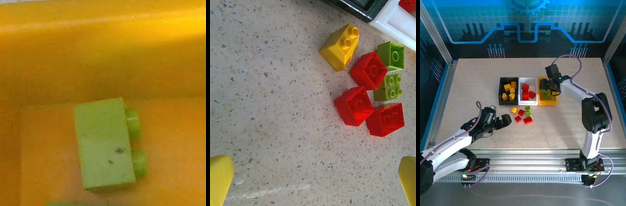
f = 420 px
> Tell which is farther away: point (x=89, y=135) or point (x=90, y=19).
Point (x=89, y=135)
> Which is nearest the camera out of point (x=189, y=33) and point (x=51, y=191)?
Point (x=189, y=33)
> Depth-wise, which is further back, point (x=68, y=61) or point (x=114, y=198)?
Point (x=114, y=198)
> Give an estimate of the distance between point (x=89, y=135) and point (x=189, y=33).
5 cm
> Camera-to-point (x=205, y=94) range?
18 cm
